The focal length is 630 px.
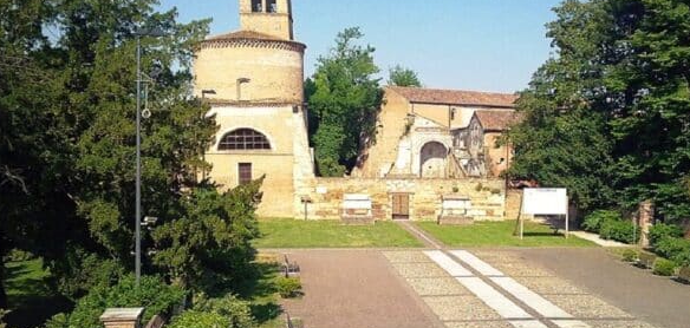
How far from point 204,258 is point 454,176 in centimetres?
2866

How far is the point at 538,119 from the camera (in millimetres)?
33927

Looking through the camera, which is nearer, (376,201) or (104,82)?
(104,82)

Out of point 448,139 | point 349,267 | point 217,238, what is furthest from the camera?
point 448,139

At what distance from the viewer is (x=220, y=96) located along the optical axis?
3716 cm

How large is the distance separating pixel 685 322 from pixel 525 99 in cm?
2010

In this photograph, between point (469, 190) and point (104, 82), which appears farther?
point (469, 190)

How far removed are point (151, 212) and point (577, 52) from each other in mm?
24352

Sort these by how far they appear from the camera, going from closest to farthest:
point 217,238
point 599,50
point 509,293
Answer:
point 217,238 → point 509,293 → point 599,50

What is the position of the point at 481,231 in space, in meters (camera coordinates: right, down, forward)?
(7.02, 3.49, 32.17)

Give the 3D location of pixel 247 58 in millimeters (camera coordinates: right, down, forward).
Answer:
(-5594, -6101, 36988)

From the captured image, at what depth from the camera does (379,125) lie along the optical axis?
158ft

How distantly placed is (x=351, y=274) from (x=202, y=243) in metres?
7.79

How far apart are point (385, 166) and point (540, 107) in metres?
16.6

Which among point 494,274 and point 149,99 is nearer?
point 149,99

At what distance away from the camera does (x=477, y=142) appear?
141 feet

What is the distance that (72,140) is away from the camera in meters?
15.5

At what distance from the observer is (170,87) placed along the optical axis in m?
19.0

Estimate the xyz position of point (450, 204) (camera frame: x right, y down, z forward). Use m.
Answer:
(6.15, 2.37, 36.45)

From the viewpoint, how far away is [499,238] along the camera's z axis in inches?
1174

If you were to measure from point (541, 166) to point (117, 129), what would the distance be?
23732mm

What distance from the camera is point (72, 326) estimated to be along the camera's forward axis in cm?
1244

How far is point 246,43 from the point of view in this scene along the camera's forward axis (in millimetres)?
36865
